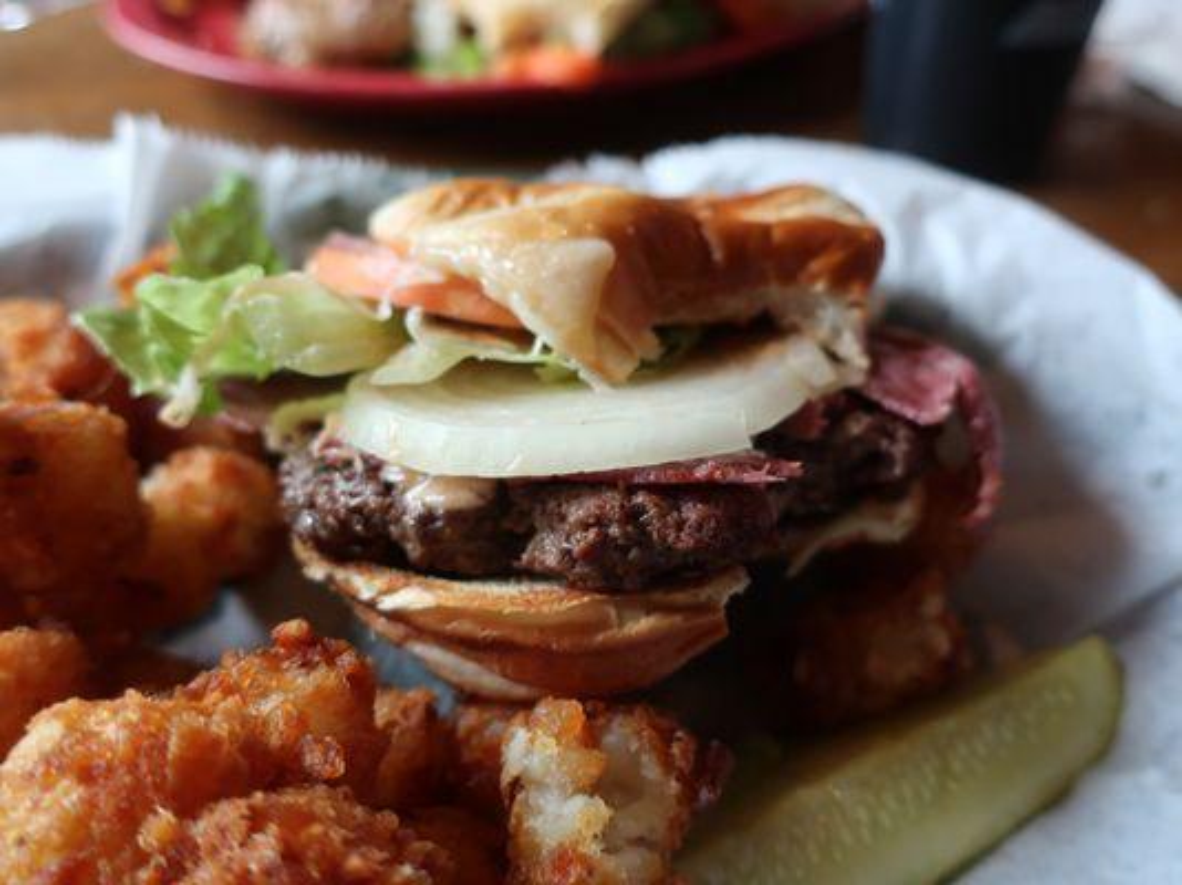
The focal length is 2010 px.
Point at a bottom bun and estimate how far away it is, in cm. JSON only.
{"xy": [534, 627], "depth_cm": 32.6}
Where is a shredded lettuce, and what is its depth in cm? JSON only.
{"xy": [284, 324], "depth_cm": 35.4}
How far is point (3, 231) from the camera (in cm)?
44.5
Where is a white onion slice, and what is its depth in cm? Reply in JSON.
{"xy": [592, 417], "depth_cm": 33.0}
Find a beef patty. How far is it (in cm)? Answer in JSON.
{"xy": [600, 509], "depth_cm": 32.3}
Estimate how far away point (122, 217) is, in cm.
45.2
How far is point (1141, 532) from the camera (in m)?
0.38
